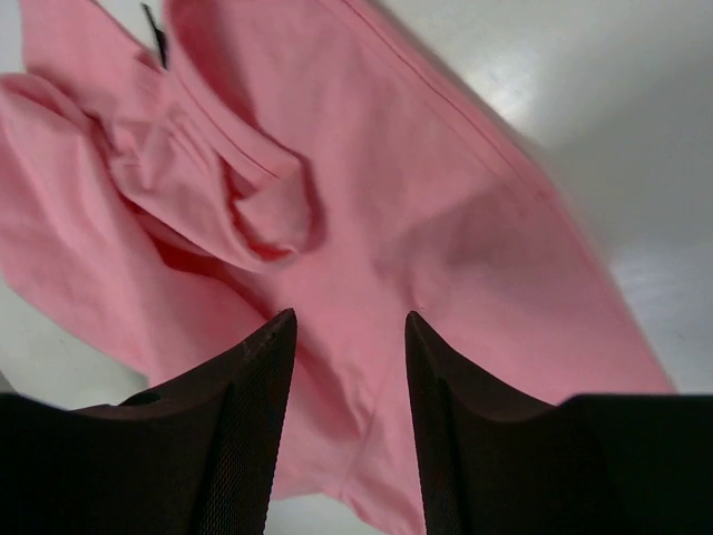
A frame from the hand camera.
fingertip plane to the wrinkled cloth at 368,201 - 2 in
